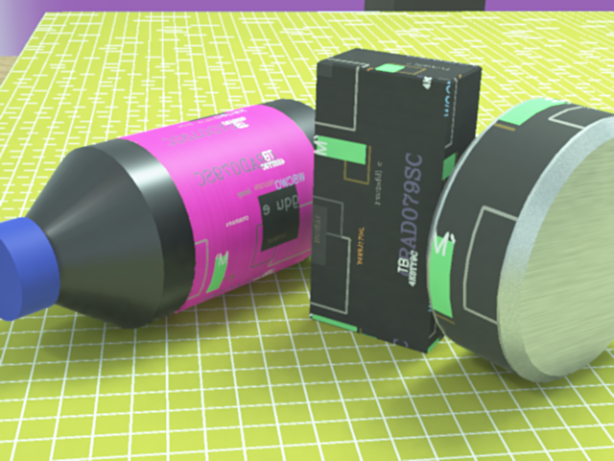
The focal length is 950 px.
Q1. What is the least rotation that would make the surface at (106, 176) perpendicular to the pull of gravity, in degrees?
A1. Approximately 40 degrees

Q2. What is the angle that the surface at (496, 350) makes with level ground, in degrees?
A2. Approximately 59 degrees

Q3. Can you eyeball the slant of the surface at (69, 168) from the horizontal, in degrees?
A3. Approximately 38 degrees

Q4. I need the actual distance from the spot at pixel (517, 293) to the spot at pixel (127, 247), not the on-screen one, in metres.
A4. Approximately 0.12 m

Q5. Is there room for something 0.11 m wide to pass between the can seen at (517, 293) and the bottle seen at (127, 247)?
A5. No

